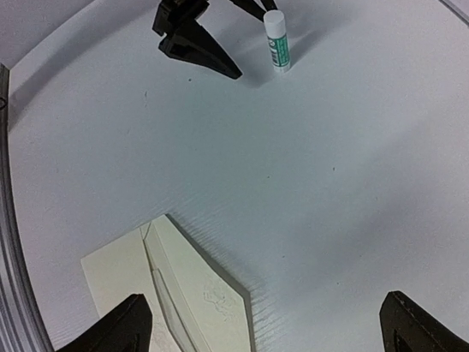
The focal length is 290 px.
<question>From the camera's view, if a tape measure were pulled out from the envelope at (184, 300) to reach the gripper, which way would it extend, left or right?</question>
<answer>Right.</answer>
<question>If the camera image is displayed rotated a half-turn, which side, left or right, would the envelope at (184, 300) be on relative to the white glue stick at (277, 40)?</question>
<answer>Right.</answer>
<question>With y pointing up, when moving the mouse from the white glue stick at (277, 40) to the envelope at (184, 300), is the vertical offset positive or negative?</question>
<answer>Negative.</answer>
